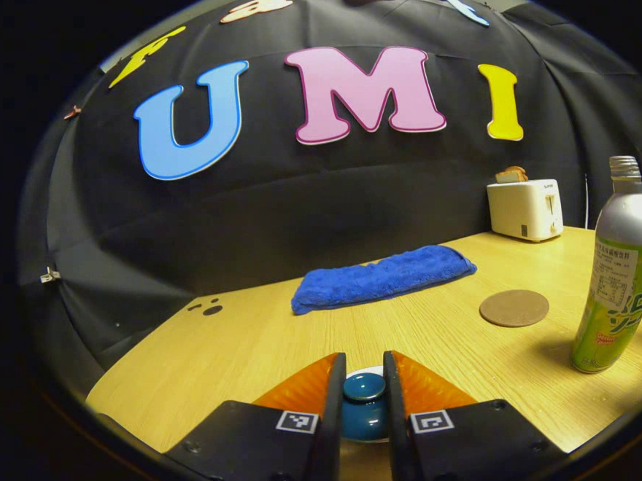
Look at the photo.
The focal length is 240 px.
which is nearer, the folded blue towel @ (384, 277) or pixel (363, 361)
pixel (363, 361)
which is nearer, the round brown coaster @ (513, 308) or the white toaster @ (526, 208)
round brown coaster
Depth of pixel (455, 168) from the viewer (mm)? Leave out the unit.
527
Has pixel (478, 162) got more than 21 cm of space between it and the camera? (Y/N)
Y
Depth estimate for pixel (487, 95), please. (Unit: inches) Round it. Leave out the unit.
16
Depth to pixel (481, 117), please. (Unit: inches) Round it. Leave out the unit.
18
